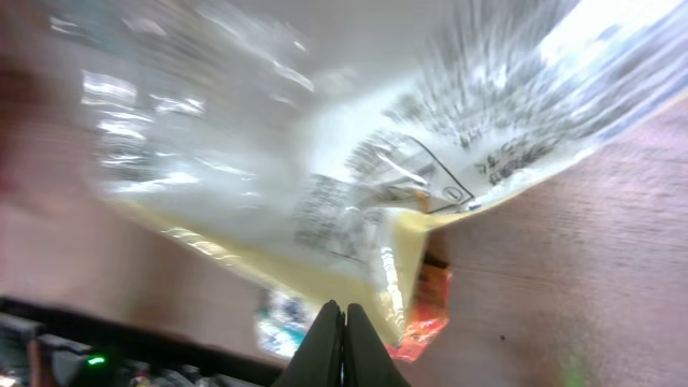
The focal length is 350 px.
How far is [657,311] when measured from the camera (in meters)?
0.135

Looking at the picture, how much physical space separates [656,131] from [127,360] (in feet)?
1.644

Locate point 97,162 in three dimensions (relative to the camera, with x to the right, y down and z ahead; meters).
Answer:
(-0.115, -0.014, 0.164)

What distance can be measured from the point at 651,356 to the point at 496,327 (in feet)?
0.217

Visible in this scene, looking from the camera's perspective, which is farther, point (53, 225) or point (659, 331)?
point (53, 225)

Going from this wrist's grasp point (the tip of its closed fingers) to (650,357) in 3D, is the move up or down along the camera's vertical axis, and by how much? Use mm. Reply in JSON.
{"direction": "down", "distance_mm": 41}

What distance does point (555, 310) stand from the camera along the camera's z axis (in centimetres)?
15.3

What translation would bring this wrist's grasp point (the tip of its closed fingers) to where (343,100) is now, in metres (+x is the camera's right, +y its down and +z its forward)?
(0.001, -0.062, 0.007)

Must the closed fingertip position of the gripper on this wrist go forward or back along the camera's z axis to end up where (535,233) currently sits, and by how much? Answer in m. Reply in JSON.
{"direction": "forward", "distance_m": 0.027}

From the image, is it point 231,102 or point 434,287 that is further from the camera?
point 434,287

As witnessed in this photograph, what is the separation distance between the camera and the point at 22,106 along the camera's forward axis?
147 millimetres

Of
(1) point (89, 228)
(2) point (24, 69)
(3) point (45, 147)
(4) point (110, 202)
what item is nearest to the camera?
(2) point (24, 69)

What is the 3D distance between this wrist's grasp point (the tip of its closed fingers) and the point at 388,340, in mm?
38

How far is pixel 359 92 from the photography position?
0.324ft

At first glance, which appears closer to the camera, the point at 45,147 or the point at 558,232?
the point at 558,232

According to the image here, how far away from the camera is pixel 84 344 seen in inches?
15.84

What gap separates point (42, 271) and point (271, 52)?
0.364m

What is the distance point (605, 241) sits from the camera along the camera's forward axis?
11.6 cm

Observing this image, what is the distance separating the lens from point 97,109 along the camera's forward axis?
0.445ft

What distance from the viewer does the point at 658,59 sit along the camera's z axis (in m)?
0.074

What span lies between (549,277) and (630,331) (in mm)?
51

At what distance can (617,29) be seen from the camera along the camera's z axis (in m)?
0.072

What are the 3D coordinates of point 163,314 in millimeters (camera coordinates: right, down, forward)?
(-162, 112, 318)

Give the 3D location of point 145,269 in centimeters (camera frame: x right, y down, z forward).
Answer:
(-13.9, 5.5, 24.8)

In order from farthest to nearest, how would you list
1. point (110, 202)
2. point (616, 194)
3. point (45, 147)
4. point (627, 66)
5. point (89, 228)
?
point (89, 228) → point (110, 202) → point (45, 147) → point (616, 194) → point (627, 66)

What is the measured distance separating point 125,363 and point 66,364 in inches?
2.41

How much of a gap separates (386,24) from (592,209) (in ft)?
0.278
